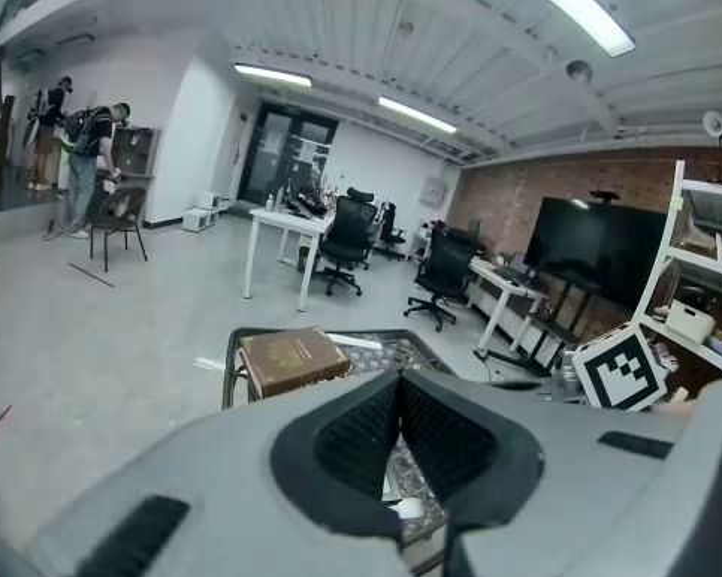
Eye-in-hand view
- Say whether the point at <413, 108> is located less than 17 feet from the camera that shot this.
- yes
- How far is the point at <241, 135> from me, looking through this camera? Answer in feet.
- 12.5 feet
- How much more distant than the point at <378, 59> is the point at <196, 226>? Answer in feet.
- 3.1 feet
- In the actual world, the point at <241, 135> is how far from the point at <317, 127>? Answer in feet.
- 5.3 feet
